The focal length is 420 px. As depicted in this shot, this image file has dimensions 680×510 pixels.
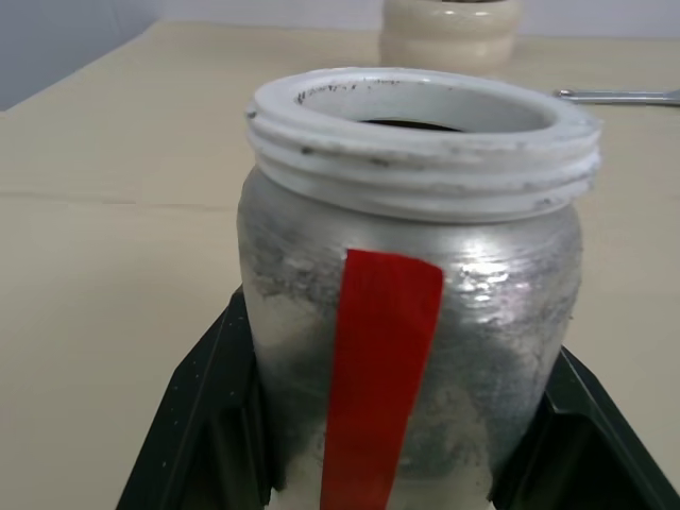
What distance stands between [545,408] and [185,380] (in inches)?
2.07

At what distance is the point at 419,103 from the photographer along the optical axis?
7.3cm

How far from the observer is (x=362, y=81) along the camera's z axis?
0.07m

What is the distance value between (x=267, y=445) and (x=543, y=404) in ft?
0.14

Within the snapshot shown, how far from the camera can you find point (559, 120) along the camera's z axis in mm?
61

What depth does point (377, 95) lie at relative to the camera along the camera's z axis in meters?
0.07

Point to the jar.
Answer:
(414, 299)

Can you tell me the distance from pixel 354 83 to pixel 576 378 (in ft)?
0.20

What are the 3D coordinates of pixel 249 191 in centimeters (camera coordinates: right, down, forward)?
(-1.3, -0.9, 6.1)

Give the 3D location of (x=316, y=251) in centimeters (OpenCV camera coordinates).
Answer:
(-0.3, -0.1, 5.4)

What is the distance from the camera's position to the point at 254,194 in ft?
0.20

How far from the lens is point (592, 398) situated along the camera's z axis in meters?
0.06

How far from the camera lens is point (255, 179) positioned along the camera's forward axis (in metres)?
0.06

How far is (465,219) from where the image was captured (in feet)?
0.17
